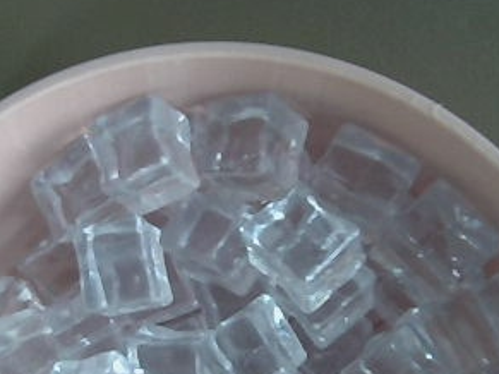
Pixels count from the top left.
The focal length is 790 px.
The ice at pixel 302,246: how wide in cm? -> 2.9 centimetres
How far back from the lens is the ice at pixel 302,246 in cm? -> 20.7 centimetres
